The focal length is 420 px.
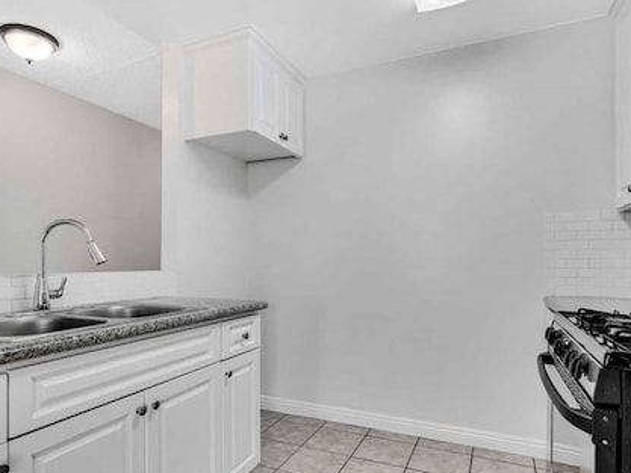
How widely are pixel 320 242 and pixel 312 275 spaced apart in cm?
24

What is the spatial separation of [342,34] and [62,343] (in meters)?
2.20

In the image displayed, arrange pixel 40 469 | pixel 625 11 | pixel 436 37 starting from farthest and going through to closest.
pixel 436 37, pixel 625 11, pixel 40 469

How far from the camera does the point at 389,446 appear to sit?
8.13ft

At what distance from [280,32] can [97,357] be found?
6.72 feet

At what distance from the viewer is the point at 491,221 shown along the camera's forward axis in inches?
100

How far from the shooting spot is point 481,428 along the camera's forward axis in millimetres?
2496

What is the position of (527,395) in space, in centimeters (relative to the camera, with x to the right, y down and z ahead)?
(119, 91, 242)

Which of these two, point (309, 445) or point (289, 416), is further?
point (289, 416)

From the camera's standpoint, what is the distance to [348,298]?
2860 millimetres

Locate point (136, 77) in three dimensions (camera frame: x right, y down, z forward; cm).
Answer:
(-117, -103, 276)

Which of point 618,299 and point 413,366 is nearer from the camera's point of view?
point 618,299

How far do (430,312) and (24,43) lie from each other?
2739mm

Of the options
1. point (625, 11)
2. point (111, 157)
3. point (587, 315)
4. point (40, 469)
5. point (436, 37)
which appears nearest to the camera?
point (40, 469)

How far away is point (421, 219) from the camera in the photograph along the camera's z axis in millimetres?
2706

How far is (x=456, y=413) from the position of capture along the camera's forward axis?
8.38 ft

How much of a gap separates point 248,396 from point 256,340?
0.27 meters

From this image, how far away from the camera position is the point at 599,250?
2332 millimetres

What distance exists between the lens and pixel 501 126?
2553 millimetres

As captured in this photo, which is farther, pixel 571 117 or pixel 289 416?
pixel 289 416

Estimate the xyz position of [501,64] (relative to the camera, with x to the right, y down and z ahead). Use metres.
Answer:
(1.07, -0.99, 2.58)

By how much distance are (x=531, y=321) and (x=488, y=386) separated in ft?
1.49

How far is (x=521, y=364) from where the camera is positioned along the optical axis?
8.01 ft
